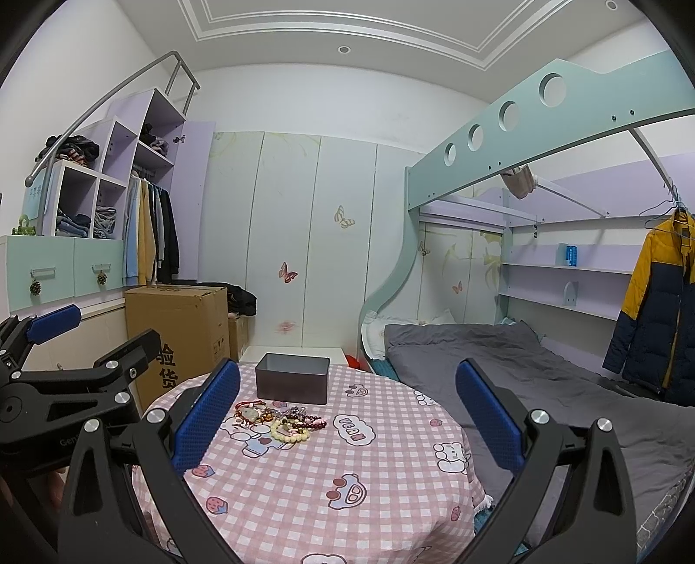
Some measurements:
Prompt: Depth reading at the point at (431, 204)?
Response: 1.75 m

Prompt: Depth ordering question: the point at (308, 329) in front of the box near (292, 378) relative to the camera? (Y/N)
Response: N

Prompt: Determine whether the point at (484, 381) is positioned farther from the camera than the point at (491, 281). (Y/N)
Response: N

Prompt: Q: distance between the box near (292, 378) and the point at (308, 329)?
Response: 1.28 m

Prompt: distance from the point at (431, 204) to the point at (484, 381)?
Response: 1.85 m

Prompt: depth check: the point at (162, 216) vs the point at (517, 442), which is farther
Response: the point at (162, 216)

